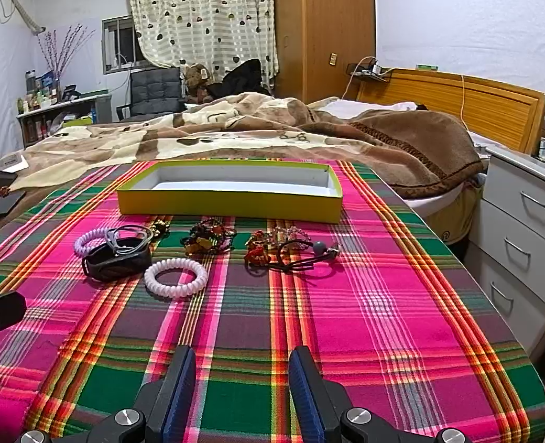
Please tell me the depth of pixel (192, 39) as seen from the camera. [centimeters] 247.6
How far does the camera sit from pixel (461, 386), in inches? 6.5
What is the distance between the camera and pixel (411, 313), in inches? 9.2
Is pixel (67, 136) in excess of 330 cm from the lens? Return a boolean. false
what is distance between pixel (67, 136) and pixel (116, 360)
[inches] 61.4
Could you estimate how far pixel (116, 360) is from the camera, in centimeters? 17.4
